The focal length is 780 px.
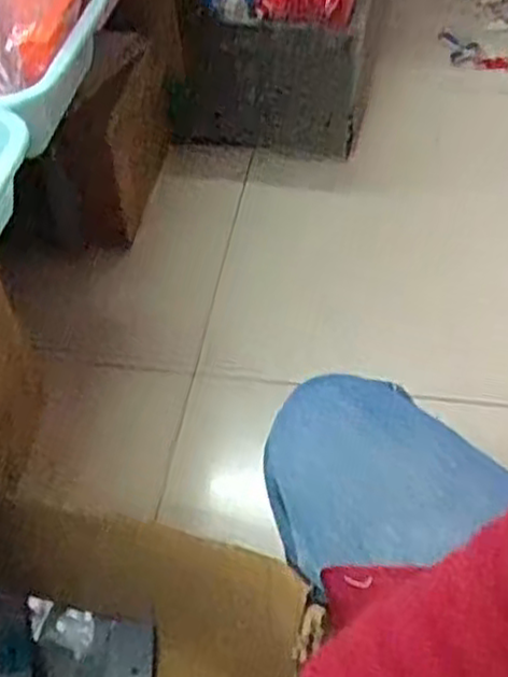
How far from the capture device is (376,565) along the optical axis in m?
0.472

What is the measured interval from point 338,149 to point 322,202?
0.110m

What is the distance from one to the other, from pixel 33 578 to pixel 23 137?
17.49 inches

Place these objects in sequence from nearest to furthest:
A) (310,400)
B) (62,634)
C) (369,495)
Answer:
(369,495), (310,400), (62,634)

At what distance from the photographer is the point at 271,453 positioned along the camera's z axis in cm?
53.0

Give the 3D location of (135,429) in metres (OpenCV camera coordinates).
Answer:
(-0.178, 0.136, 1.181)

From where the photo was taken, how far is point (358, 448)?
1.598 feet

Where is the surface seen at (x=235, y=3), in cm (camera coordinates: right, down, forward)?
(-3.5, -62.1, 142.1)

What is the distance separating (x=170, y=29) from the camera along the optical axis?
1.383 metres

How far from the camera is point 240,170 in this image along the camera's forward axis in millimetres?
1586

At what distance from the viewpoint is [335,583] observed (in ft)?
1.601

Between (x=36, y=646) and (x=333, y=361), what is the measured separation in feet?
4.266

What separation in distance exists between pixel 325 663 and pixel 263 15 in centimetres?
125.2

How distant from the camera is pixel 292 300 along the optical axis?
187.9 cm

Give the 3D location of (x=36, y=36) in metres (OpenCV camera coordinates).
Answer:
(-0.183, -0.254, 0.647)

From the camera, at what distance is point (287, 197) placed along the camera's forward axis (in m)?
1.556

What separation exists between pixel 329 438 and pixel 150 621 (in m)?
0.408

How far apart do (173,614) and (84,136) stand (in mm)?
734

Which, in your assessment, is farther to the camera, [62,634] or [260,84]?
[260,84]

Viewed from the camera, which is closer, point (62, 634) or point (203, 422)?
point (62, 634)

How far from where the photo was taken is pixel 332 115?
144.8 cm

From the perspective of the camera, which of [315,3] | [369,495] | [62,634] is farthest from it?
[315,3]

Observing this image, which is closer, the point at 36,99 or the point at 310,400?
the point at 310,400
